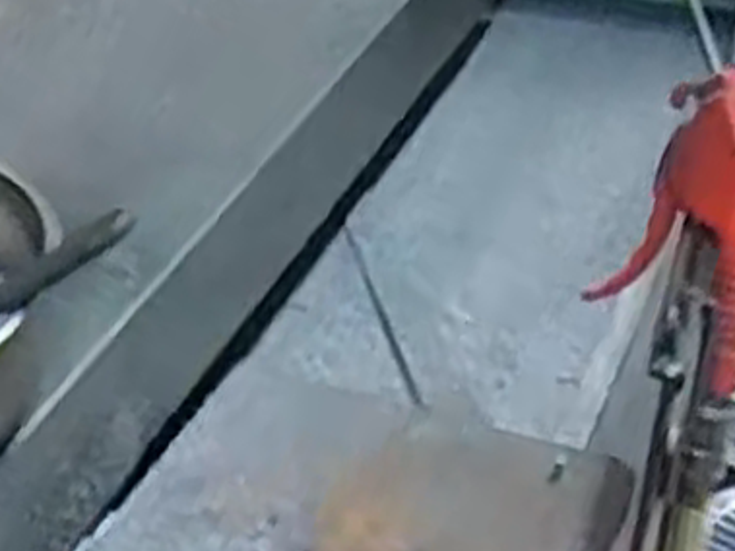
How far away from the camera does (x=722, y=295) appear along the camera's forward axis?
23.85 inches

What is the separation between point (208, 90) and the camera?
3.050 feet

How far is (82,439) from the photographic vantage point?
652mm

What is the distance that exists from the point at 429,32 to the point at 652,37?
167mm

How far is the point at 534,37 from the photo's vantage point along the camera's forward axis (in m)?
1.081

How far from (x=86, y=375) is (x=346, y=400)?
126 millimetres

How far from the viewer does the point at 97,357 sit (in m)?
0.653

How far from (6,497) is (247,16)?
41.7cm

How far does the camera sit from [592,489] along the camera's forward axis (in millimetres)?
628

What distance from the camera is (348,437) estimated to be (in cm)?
67.1

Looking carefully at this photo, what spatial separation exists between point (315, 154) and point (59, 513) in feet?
1.726

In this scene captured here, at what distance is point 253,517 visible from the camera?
2.089 ft

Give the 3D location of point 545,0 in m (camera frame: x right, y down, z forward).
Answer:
(0.135, -0.207, 1.089)

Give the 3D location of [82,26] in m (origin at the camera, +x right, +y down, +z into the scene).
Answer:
(-0.188, -0.164, 0.932)

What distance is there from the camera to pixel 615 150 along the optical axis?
936 millimetres

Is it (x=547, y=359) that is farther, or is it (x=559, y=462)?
(x=547, y=359)

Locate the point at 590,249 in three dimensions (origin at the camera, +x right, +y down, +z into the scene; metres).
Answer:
(0.133, -0.016, 0.876)

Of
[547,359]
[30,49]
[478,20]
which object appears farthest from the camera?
[478,20]

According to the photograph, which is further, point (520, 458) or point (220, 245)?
point (220, 245)

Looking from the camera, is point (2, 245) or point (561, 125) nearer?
point (2, 245)

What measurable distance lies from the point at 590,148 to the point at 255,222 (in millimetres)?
304

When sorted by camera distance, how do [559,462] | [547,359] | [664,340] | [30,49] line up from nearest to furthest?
1. [664,340]
2. [559,462]
3. [547,359]
4. [30,49]
